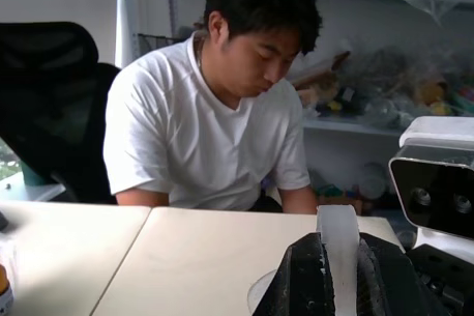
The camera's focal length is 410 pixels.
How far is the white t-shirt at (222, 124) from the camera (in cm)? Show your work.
Physical span: about 44.1 cm
Edges: (107, 120), (301, 127)
Span in the image = sqrt((301 - 107)^2 + (127 - 120)^2) = 194 px
Depth = focal length * physical span / span in the image = 410 * 44.1 / 194 = 93.2 cm
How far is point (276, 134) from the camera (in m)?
0.98
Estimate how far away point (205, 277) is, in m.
0.50
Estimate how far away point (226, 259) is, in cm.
53.7
